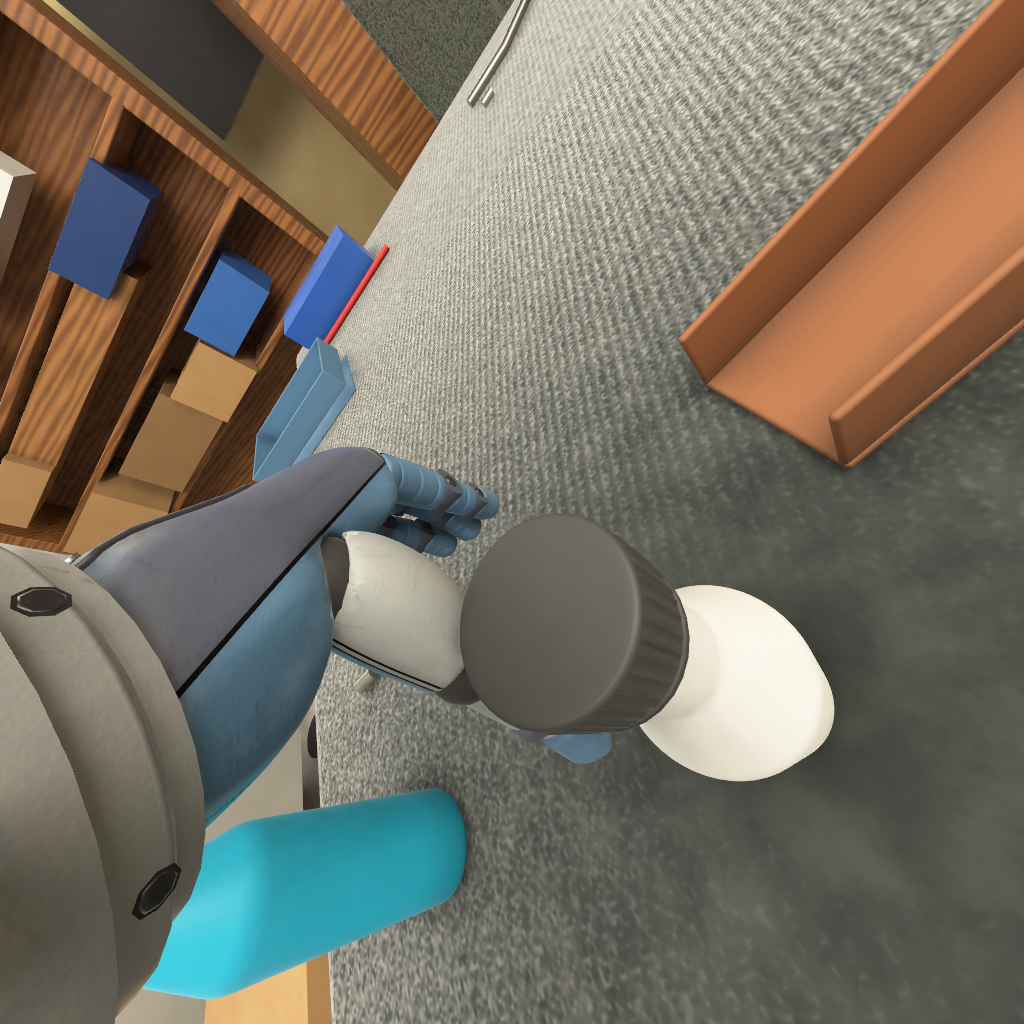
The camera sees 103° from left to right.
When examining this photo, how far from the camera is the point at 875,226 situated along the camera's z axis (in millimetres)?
259

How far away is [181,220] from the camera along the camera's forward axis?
8.391 feet

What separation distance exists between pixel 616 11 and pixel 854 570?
0.912 metres

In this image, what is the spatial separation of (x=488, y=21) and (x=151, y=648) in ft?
7.660

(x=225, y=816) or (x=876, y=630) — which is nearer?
(x=876, y=630)

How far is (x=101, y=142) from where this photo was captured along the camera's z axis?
1.988 metres

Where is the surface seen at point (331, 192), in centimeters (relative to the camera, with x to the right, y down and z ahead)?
(-151.8, -268.8, 337.5)

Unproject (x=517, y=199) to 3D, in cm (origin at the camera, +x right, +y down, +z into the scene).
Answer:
(0.9, -49.6, 63.6)

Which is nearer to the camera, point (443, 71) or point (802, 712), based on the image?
point (802, 712)

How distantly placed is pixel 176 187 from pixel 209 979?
3.702 m

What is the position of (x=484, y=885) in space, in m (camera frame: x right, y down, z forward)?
(-0.020, 0.271, 0.291)

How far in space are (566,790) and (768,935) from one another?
0.120 m

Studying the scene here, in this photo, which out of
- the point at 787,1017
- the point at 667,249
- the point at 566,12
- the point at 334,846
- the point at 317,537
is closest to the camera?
the point at 317,537

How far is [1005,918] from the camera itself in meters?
0.151

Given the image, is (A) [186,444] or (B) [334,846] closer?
(B) [334,846]

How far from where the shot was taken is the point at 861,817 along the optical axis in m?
0.183

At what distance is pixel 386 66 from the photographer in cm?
182.6

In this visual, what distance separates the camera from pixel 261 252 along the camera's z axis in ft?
9.194

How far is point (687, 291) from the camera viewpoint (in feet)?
1.148

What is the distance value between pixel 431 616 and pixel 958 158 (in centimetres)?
40.0

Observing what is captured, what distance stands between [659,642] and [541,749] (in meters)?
0.284

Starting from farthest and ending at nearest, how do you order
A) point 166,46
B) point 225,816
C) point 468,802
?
1. point 166,46
2. point 225,816
3. point 468,802

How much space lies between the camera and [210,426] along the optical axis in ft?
9.656
